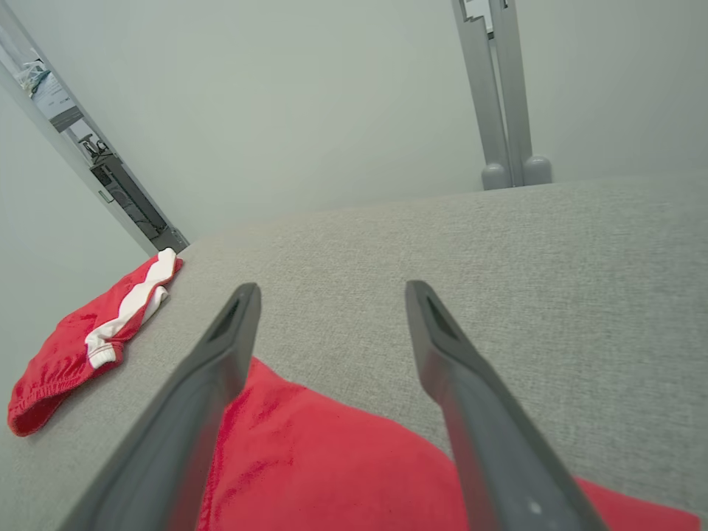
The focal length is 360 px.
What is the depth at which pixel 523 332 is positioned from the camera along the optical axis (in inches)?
8.53

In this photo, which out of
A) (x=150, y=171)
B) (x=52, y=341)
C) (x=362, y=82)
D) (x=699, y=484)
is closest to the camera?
(x=699, y=484)

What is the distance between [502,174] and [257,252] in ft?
1.504

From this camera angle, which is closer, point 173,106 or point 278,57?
point 278,57

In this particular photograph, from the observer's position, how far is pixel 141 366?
1.120 ft

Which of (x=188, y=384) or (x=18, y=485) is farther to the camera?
(x=18, y=485)

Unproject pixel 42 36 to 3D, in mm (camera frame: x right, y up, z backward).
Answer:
(-784, 581, -812)

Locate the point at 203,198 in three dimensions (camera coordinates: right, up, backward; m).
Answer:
(-0.433, 0.194, -1.009)

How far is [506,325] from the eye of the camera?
0.738 feet

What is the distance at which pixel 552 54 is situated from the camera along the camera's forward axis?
521 millimetres

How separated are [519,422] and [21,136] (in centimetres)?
99.7

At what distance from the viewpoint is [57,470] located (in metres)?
0.283

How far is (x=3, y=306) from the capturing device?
2.137 ft

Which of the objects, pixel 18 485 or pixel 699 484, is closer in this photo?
pixel 699 484

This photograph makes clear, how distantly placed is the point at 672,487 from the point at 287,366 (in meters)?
0.209

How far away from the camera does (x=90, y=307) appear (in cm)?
43.1

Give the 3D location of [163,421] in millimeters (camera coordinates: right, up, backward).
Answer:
(-34, -28, -62)

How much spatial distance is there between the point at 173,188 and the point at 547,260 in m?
1.043

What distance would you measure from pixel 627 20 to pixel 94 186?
1.031m

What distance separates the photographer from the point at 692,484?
141mm

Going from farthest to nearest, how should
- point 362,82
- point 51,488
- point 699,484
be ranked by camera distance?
point 362,82 > point 51,488 > point 699,484

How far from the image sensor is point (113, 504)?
0.161 feet

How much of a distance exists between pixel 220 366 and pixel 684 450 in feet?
0.601
